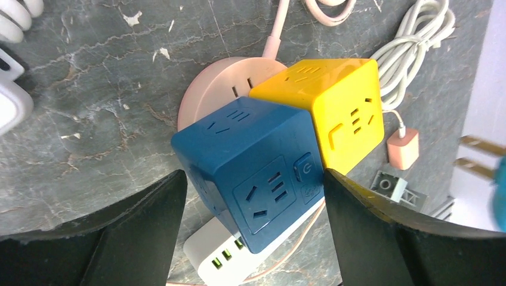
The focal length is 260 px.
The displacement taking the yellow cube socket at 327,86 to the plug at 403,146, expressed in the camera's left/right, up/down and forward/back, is 154 millimeters right, 33 millimeters down and 199 millimeters forward.
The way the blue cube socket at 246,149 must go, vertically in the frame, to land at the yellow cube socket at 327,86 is up.
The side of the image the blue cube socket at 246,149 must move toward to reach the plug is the right.
